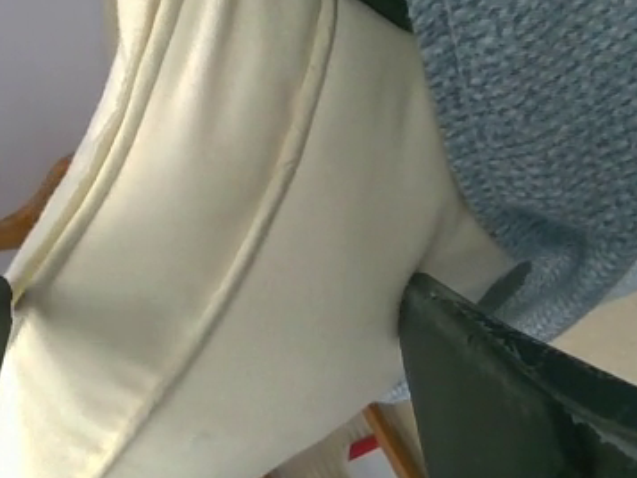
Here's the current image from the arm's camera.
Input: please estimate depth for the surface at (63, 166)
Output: 598 mm
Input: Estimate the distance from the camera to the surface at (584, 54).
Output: 119 mm
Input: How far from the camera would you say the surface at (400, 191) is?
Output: 140 mm
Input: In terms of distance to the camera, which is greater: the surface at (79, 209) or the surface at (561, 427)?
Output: the surface at (79, 209)
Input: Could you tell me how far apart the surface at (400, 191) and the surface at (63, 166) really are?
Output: 523 mm
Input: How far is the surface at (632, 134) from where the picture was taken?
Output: 126 mm
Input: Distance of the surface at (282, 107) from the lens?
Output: 124 mm
